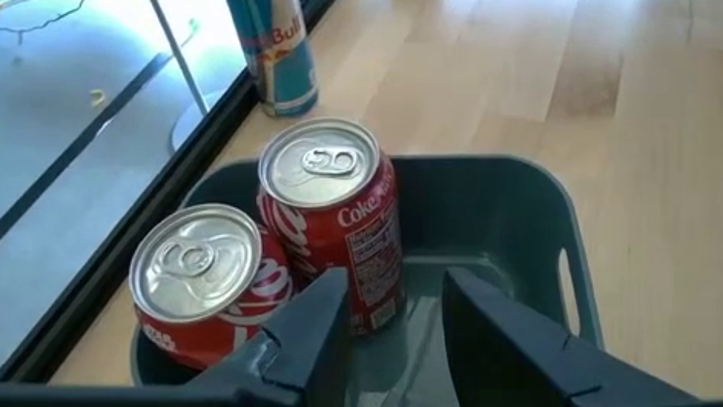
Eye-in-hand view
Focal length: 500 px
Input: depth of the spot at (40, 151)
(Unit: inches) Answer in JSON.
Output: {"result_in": 69.2}
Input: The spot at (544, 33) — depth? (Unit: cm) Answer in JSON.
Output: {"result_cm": 46.1}
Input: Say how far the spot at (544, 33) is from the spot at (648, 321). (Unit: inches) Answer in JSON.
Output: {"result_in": 11.1}
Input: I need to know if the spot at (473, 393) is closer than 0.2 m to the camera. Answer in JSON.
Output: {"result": true}
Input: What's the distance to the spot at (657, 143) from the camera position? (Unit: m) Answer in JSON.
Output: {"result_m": 0.368}
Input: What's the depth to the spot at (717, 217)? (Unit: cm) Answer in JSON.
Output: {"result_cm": 32.5}
